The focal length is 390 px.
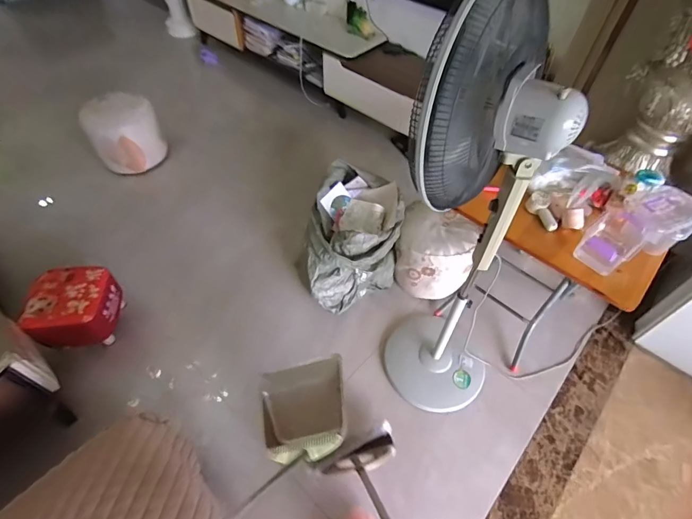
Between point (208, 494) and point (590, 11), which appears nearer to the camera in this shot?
point (208, 494)

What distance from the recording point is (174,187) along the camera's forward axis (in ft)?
8.08

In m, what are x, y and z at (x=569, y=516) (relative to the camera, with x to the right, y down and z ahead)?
(0.756, 0.871, 1.307)

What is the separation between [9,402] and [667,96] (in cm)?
229.1

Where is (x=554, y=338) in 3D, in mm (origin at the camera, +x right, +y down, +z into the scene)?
(915, 348, 1694)

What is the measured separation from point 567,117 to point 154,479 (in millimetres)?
1191

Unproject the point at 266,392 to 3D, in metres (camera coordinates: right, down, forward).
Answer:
(-0.237, 0.399, 1.154)

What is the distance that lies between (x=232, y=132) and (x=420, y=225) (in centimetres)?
144.4

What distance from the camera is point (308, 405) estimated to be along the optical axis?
110.9 centimetres

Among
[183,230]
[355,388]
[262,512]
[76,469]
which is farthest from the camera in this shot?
[183,230]

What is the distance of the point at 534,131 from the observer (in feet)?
2.21

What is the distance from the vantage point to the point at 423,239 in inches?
61.85

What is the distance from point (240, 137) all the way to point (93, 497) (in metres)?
2.04

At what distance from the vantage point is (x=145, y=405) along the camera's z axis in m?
1.59

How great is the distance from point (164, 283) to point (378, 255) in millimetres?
1578

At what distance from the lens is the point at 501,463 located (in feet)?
4.58

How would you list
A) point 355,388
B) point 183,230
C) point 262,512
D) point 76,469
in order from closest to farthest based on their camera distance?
point 76,469
point 262,512
point 355,388
point 183,230

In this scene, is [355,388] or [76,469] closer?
[76,469]

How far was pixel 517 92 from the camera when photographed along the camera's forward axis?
2.193ft

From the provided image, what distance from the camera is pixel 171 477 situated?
3.151ft

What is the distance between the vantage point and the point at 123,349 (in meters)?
1.55

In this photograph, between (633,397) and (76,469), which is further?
(633,397)

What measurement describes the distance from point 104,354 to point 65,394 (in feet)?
0.61
